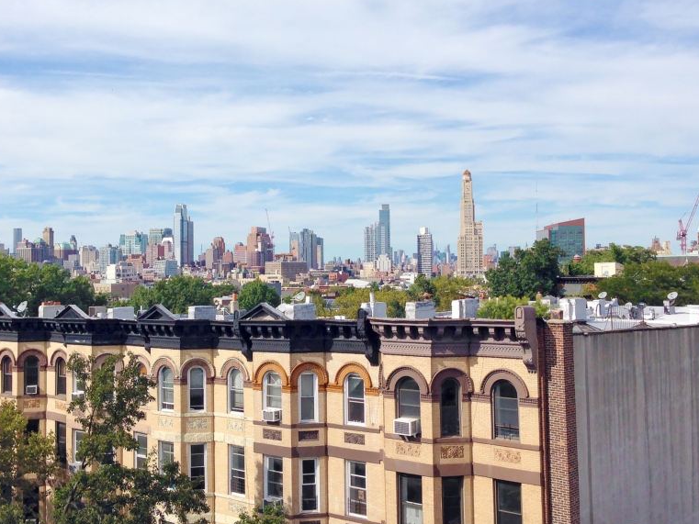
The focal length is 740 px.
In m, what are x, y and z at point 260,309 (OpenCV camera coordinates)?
(-3.14, 1.69, 25.78)

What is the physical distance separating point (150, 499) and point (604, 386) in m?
13.9

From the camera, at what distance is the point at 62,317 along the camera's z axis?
3179 centimetres

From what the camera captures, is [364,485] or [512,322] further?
[364,485]

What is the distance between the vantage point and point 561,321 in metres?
20.3

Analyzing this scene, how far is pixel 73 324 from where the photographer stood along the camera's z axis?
100 feet

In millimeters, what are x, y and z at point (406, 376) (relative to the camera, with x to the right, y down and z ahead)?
(1712, 3481, 22393)

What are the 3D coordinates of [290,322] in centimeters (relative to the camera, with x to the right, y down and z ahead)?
(-197, 203, 2452)

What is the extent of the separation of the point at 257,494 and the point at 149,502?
5102 millimetres

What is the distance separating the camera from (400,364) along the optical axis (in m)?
22.5

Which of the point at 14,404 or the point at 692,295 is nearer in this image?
the point at 14,404

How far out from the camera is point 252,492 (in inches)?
1019

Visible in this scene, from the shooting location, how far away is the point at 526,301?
2949 inches

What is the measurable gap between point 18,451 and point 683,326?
23887 mm

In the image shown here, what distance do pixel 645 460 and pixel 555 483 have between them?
5.92 m

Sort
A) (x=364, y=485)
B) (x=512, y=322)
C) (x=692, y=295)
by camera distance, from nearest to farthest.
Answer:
(x=512, y=322) → (x=364, y=485) → (x=692, y=295)

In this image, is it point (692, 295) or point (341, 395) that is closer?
point (341, 395)

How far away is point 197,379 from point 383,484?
838cm

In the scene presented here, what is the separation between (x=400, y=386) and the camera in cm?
2274

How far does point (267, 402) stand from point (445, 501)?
7.21 metres

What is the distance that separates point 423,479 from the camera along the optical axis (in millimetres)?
21722

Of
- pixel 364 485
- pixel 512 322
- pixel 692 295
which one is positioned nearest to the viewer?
pixel 512 322

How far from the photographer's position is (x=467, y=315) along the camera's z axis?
954 inches
